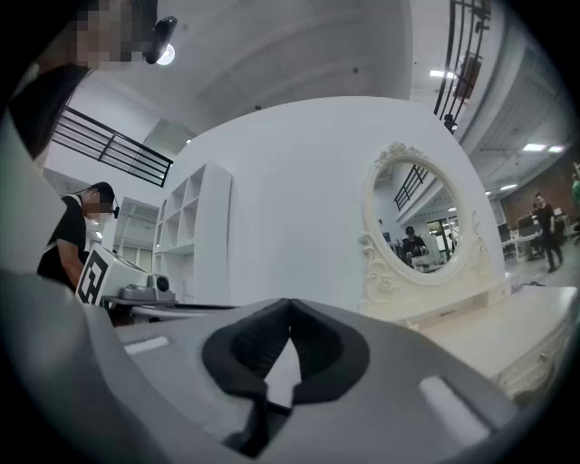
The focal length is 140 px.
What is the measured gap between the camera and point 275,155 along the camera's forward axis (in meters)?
0.959

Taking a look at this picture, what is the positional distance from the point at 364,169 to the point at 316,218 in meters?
0.392

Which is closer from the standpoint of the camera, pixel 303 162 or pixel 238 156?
pixel 303 162

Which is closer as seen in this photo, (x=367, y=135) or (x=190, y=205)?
(x=367, y=135)

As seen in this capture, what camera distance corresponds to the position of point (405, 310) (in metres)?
0.419

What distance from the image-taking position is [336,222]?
0.674m

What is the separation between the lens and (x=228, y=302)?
0.838 metres

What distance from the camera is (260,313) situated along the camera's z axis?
8.4 cm

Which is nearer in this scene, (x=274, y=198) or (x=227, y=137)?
(x=274, y=198)

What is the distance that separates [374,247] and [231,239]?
901 millimetres

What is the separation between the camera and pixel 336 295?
59.9 cm

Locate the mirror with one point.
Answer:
(421, 227)

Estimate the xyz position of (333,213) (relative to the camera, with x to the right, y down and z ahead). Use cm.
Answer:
(22.7, -9.9, 68.9)

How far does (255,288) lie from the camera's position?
0.789 meters

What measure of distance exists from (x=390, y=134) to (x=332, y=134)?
378 mm

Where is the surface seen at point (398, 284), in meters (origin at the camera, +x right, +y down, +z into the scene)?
(0.452, 0.217, 0.466)

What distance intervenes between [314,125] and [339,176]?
1.740 feet

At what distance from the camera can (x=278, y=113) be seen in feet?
3.597
